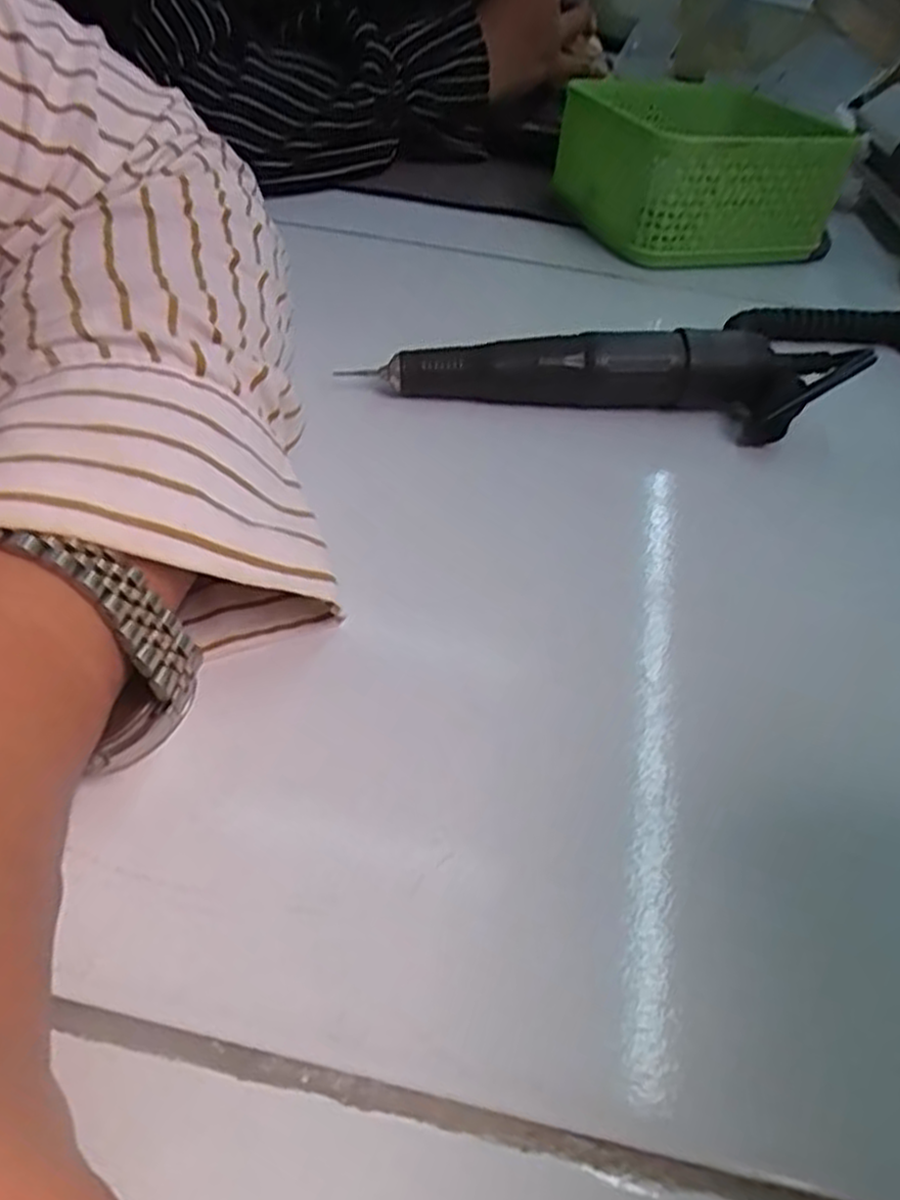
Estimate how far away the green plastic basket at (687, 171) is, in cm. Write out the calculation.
Opposite edges: (554, 165), (843, 183)
True size ≈ 17.7 cm
Apparent size = sqrt((843 - 554)^2 + (183 - 165)^2) = 290 px
Focal length ≈ 790 px
Depth = focal length * true size / apparent size = 790 * 17.7 / 290 = 48.2 cm
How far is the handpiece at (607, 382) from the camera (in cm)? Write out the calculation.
Opposite edges: (337, 372), (787, 432)
True size ≈ 17.4 cm
Apparent size = sqrt((787 - 337)^2 + (432 - 372)^2) = 454 px
Depth = focal length * true size / apparent size = 790 * 17.4 / 454 = 30.3 cm
